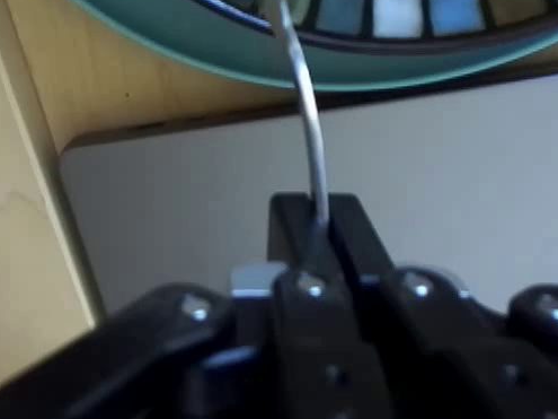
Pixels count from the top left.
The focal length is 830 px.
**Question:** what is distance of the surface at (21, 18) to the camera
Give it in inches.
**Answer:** ~11.2 inches.

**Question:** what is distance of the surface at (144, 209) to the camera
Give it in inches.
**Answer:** ~11.8 inches.

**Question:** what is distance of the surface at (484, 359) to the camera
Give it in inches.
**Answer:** ~4.2 inches.

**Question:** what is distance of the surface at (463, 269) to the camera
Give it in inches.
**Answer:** ~11.8 inches.

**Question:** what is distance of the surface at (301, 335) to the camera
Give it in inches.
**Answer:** ~4.4 inches.

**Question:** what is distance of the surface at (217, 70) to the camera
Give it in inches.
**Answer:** ~10.6 inches.

